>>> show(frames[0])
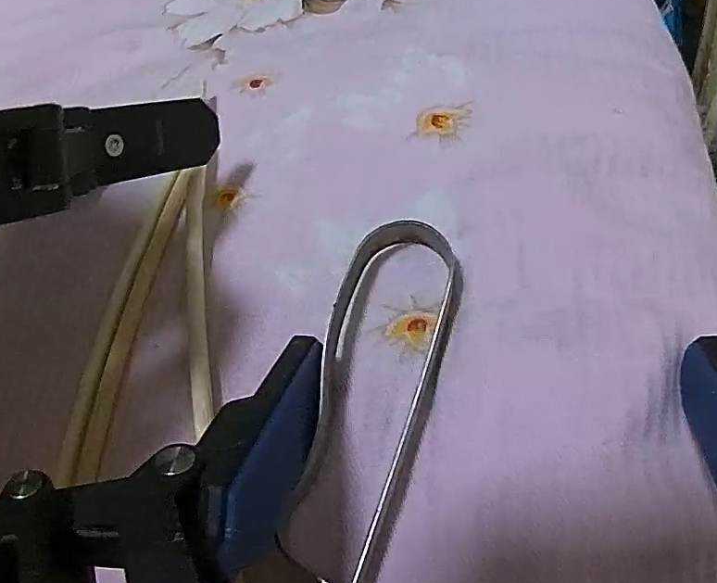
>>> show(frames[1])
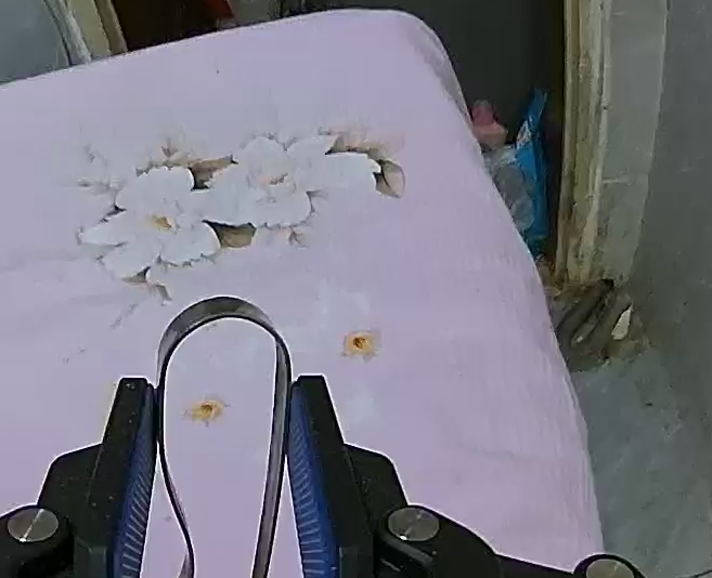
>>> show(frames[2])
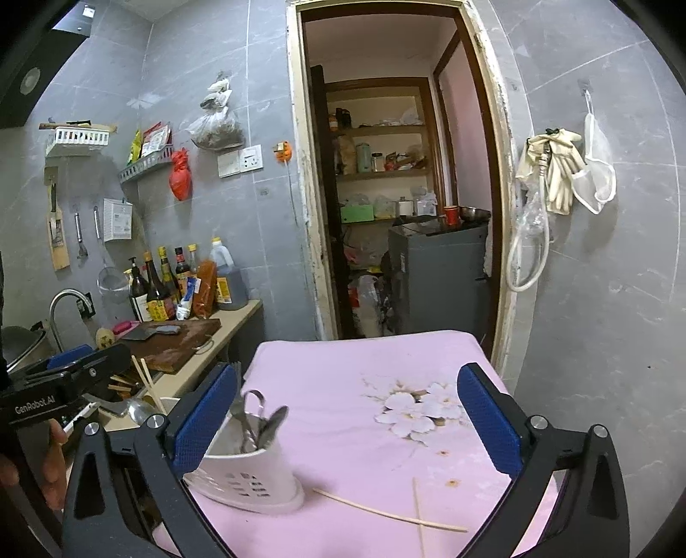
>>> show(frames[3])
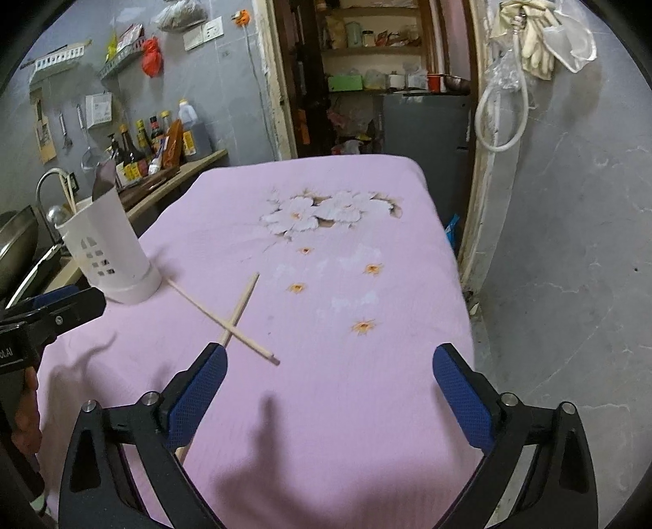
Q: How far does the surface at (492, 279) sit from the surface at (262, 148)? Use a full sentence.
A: The straight-line distance between the surface at (262, 148) and the surface at (492, 279) is 105.6cm.
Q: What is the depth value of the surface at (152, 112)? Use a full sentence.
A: In this image, the depth of the surface at (152, 112) is roughly 69.3cm.
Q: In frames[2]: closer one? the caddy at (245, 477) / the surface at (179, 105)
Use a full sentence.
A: Measured from the camera, the closer of the caddy at (245, 477) and the surface at (179, 105) is the caddy at (245, 477).
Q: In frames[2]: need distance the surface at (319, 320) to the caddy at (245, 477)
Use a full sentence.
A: The segment joining the surface at (319, 320) and the caddy at (245, 477) has a length of 76.6cm.
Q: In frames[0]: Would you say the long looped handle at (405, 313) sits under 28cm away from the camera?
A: yes
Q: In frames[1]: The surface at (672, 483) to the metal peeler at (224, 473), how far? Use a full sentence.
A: In the real scene, the surface at (672, 483) and the metal peeler at (224, 473) are separated by 95.8cm, point to point.
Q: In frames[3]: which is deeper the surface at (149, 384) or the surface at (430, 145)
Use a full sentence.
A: Checking the surface at (149, 384) against the surface at (430, 145), the farther from the camera turns out to be the surface at (430, 145).
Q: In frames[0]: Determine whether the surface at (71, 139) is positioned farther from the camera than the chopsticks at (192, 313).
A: no
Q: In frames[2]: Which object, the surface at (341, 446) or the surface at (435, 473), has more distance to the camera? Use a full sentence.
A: In terms of distance to the camera, between the surface at (341, 446) and the surface at (435, 473) the larger belongs to the surface at (341, 446).
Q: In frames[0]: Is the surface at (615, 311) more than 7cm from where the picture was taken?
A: yes
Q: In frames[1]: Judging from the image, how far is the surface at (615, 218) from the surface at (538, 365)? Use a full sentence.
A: The Euclidean distance from the surface at (615, 218) to the surface at (538, 365) measures 95.0cm.
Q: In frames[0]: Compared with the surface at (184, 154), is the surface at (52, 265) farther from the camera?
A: yes
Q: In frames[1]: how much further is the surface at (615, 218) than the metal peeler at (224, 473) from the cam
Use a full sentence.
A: Depth-wise, the surface at (615, 218) exceeds the metal peeler at (224, 473) by 88.0cm.
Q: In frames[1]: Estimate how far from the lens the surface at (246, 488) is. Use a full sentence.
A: The estimated depth of the surface at (246, 488) from the camera is 23.3cm.
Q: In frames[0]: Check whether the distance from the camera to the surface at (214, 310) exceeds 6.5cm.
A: yes
